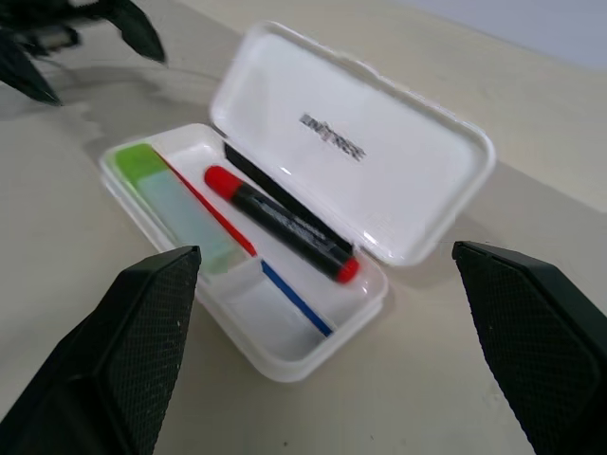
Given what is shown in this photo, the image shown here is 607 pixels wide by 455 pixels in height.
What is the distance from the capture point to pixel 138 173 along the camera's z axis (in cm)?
24.5

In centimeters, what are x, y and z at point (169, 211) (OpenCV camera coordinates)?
(-8.0, -0.9, 23.3)

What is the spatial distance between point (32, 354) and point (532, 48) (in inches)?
26.94

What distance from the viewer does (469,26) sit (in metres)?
0.60

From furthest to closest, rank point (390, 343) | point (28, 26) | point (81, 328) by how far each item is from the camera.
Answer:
point (28, 26)
point (390, 343)
point (81, 328)

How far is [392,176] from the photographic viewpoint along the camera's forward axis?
0.755 ft

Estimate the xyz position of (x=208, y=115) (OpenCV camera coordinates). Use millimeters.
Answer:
(-82, -102, 339)

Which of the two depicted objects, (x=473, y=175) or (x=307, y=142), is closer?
(x=473, y=175)

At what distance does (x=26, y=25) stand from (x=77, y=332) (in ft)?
0.87

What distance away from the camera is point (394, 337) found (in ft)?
0.67

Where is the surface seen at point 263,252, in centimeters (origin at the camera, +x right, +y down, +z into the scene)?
(-2.2, 1.6, 23.3)

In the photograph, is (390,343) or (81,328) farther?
(390,343)

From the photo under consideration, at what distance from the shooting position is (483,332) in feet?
0.29

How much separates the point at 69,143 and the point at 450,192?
11.04 inches

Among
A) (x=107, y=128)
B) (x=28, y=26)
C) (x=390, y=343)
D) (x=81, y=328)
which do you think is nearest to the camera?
(x=81, y=328)

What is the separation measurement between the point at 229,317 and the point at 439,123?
6.24 inches

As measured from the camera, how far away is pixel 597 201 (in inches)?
12.58

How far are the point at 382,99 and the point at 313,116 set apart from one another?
49 mm

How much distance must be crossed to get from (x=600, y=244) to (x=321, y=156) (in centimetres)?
22.5

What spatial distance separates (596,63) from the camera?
503 millimetres

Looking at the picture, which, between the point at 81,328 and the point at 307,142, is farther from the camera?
the point at 307,142

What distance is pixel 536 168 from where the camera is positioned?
34.6cm

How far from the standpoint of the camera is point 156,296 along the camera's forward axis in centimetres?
7.4
